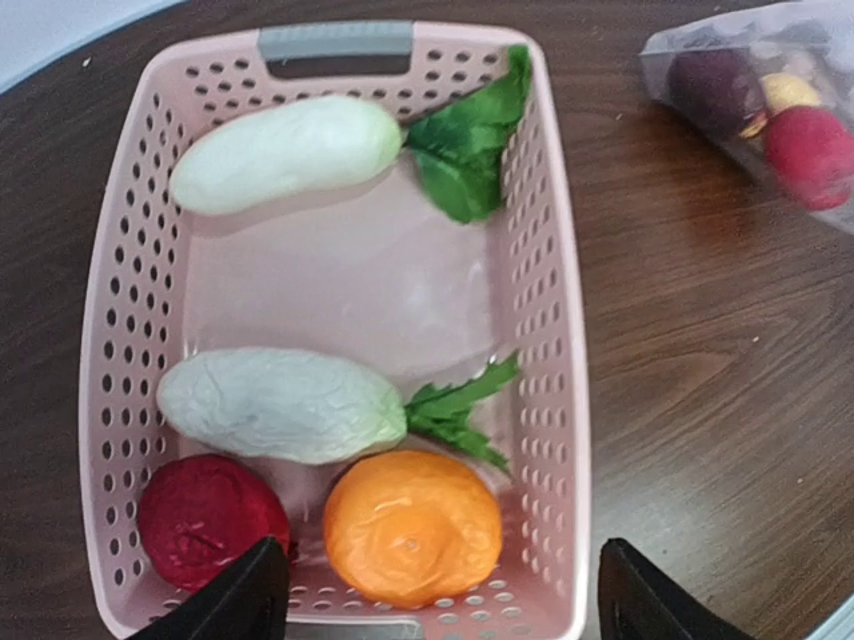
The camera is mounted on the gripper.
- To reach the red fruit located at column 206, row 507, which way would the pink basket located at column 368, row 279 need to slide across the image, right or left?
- Left.
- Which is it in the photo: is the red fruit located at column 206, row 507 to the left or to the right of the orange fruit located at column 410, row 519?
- Left.
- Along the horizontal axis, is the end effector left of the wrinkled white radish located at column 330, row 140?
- No.
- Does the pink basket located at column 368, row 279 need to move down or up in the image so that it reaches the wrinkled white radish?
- Up.
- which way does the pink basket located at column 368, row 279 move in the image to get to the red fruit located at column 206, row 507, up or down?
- Down.
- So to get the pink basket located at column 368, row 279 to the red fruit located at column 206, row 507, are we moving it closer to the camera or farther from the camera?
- Closer.
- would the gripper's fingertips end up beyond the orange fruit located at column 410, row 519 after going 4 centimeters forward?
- No.
